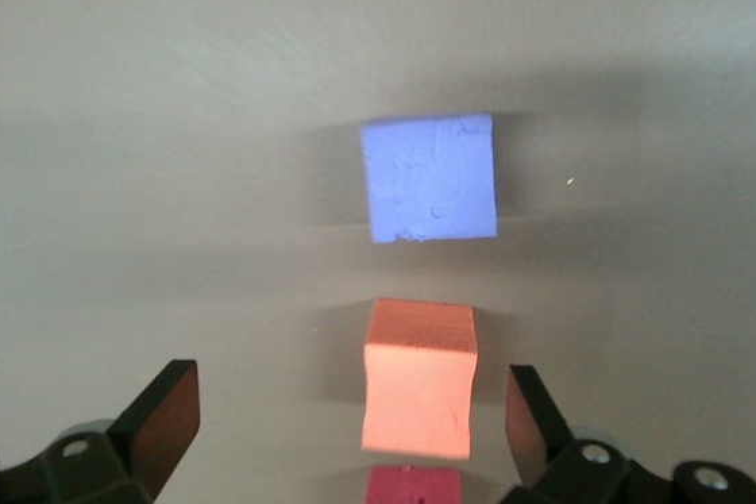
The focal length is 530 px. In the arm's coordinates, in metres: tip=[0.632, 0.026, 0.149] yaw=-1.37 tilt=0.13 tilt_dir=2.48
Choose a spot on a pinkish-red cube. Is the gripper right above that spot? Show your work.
Pinkish-red cube: at (413, 492)
Where the gripper would land: (394, 254)
Offset right in the picture ≈ 0.010 m
Offset up in the picture ≈ -0.154 m
Picture right, in the arm's axes = (cos(yaw), sin(yaw)) = (cos(-1.37), sin(-1.37)) = (0.199, -0.980)
Picture up, in the arm's axes = (-sin(yaw), cos(yaw)) = (0.980, 0.199)
Move = offset right · picture right + offset up · picture up = 0.010 · (0.199, -0.980) + (-0.154) · (0.980, 0.199) = (-0.149, -0.040) m
New position = tip + move = (0.632, 0.026) + (-0.149, -0.040) = (0.483, -0.014) m
Length of the move = √((-0.149)² + (-0.040)²) = 0.154 m
Lined up (within 0.02 m)? 0.154 ≥ 0.02, so no
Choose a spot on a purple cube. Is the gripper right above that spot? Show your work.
Purple cube: at (429, 179)
Where the gripper would land: (394, 254)
Offset right in the picture ≈ 0.022 m
Offset up in the picture ≈ 0.055 m
Picture right, in the arm's axes = (cos(yaw), sin(yaw)) = (cos(-1.37), sin(-1.37)) = (0.199, -0.980)
Picture up, in the arm's axes = (-sin(yaw), cos(yaw)) = (0.980, 0.199)
Move = offset right · picture right + offset up · picture up = 0.022 · (0.199, -0.980) + 0.055 · (0.980, 0.199) = (0.058, -0.011) m
New position = tip + move = (0.632, 0.026) + (0.058, -0.011) = (0.690, 0.015) m
Length of the move = √(0.058² + (-0.011)²) = 0.059 m
Lined up (within 0.02 m)? 0.059 ≥ 0.02, so no
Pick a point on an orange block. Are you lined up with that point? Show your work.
Orange block: at (419, 395)
Where the gripper would land: (394, 254)
Offset right in the picture ≈ 0.016 m
Offset up in the picture ≈ -0.061 m
Picture right, in the arm's axes = (cos(yaw), sin(yaw)) = (cos(-1.37), sin(-1.37)) = (0.199, -0.980)
Picture up, in the arm's axes = (-sin(yaw), cos(yaw)) = (0.980, 0.199)
Move = offset right · picture right + offset up · picture up = 0.016 · (0.199, -0.980) + (-0.061) · (0.980, 0.199) = (-0.057, -0.028) m
New position = tip + move = (0.632, 0.026) + (-0.057, -0.028) = (0.575, -0.002) m
Length of the move = √((-0.057)² + (-0.028)²) = 0.064 m
Lined up (within 0.02 m)? 0.064 ≥ 0.02, so no
